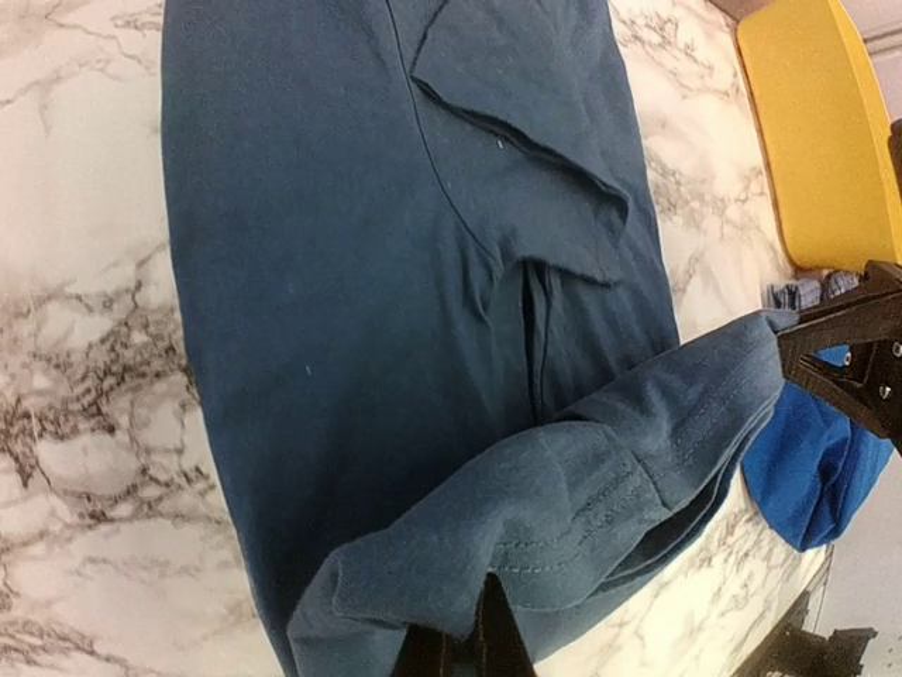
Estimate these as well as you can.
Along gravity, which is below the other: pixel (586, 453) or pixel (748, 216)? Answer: Pixel (748, 216) is lower.
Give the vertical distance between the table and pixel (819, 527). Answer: It's 2.2 inches up.
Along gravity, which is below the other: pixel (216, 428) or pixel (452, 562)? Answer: Pixel (216, 428) is lower.
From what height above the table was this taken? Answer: It's 6.9 inches up.
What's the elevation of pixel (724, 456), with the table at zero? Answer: Its height is 4.0 inches.
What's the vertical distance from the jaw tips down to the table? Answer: The drop is 3.8 inches.
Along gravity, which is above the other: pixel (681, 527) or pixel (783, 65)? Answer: Pixel (681, 527) is higher.
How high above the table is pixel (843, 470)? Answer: Its height is 2.8 inches.
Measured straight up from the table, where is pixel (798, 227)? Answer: It's 0.9 inches up.
